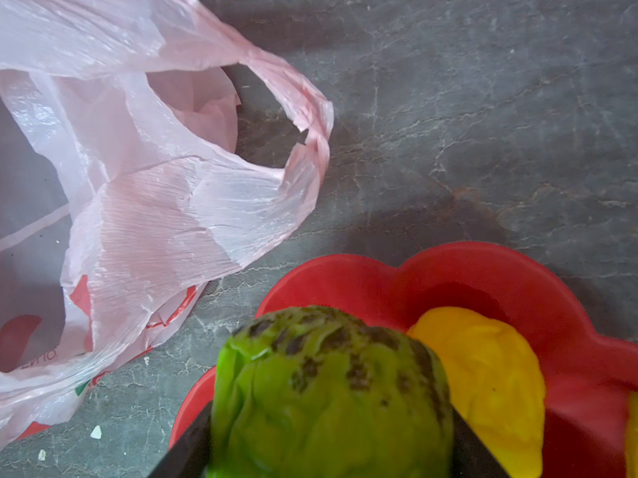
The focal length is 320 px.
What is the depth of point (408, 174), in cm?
21.7
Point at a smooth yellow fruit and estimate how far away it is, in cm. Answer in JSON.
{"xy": [497, 387], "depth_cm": 12.4}
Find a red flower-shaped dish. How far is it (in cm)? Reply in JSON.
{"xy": [478, 277], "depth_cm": 15.7}
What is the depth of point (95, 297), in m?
0.145
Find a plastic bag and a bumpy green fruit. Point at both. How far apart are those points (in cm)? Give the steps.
Plastic bag: at (135, 209), depth ≈ 16.2 cm
Bumpy green fruit: at (333, 408), depth ≈ 6.8 cm
Offset across the image ≈ 10.8 cm
Depth offset = 16.2 - 6.8 = 9.4 cm
Straight-line distance = √(offset across the image² + depth offset²) = √(10.8² + 9.4²) = 14.3 cm
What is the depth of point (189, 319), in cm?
23.0
